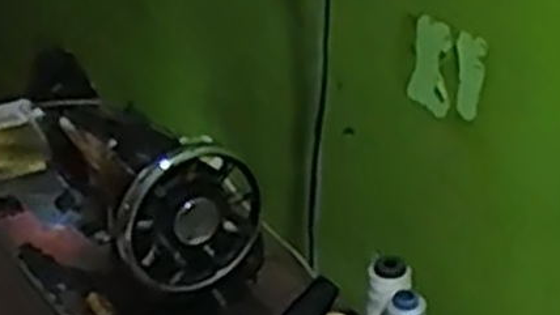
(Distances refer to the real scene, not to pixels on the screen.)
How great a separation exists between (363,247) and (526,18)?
0.353 metres

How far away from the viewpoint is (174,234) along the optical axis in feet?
3.050

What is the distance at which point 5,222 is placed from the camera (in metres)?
1.242

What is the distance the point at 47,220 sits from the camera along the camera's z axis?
1.219 m

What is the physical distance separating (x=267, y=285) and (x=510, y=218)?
0.296 metres

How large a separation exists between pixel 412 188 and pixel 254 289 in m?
0.198

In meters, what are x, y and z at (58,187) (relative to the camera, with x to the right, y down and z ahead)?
(-0.266, 0.037, 1.265)

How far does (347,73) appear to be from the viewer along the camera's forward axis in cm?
105.1

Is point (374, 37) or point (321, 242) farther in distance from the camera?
point (321, 242)

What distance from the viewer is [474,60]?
2.901ft

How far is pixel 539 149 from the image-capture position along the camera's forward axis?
849 millimetres

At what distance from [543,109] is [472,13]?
0.107m

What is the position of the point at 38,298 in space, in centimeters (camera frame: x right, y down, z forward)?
(-24.8, 14.6, 107.7)

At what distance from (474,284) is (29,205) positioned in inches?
23.17

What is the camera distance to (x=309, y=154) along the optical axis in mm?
1145

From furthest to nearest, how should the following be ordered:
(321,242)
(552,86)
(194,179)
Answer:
(321,242) > (194,179) > (552,86)

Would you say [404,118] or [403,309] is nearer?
[403,309]

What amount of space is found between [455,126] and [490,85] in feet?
0.245

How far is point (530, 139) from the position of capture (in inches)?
33.85

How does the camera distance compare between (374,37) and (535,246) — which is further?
(374,37)

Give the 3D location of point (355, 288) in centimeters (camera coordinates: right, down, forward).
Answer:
(8.1, 14.2, 111.3)

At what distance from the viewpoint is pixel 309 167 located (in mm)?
1135

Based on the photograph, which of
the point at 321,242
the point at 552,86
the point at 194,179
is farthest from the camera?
the point at 321,242
